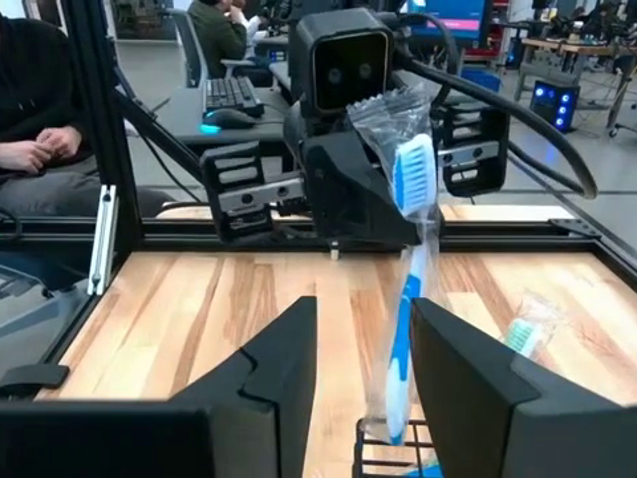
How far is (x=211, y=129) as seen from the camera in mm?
1008

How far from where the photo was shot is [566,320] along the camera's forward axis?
536 millimetres

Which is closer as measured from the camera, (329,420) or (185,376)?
(329,420)

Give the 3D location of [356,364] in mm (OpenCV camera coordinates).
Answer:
(41, 135, 464)

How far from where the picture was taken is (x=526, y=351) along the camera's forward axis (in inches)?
9.42

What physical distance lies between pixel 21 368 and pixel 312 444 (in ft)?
0.99

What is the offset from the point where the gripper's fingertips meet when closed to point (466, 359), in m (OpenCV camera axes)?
(0.012, 0.001, -0.039)

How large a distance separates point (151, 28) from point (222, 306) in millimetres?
5195

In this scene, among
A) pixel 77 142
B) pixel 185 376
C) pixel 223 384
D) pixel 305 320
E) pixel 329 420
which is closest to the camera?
pixel 223 384

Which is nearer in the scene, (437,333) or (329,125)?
(437,333)

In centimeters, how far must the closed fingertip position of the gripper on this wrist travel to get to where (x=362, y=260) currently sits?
54.1

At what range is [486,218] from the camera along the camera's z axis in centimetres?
75.9

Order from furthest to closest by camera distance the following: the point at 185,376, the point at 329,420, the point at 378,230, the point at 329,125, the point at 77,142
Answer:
the point at 77,142, the point at 185,376, the point at 329,420, the point at 329,125, the point at 378,230

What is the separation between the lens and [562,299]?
57.4cm

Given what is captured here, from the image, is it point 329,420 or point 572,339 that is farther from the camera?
point 572,339

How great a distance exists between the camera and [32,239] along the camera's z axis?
642 mm

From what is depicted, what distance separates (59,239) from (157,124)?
242 millimetres

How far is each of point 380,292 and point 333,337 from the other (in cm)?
11.3

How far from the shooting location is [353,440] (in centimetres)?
38.2

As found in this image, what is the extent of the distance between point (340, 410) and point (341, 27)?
12.99 inches

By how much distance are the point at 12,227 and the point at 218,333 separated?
1.339 feet

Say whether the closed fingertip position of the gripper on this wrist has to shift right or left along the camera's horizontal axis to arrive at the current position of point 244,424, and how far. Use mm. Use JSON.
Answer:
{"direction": "left", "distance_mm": 20}

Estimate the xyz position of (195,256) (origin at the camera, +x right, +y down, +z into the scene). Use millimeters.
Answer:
(-184, 27, 647)

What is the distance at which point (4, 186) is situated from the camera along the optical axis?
3.673 feet

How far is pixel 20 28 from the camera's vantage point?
4.111 feet

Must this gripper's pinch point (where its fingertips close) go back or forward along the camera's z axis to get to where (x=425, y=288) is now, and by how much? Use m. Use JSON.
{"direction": "forward", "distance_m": 0.080}

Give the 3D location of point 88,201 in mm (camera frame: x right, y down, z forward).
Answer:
(-533, -88, 1000)
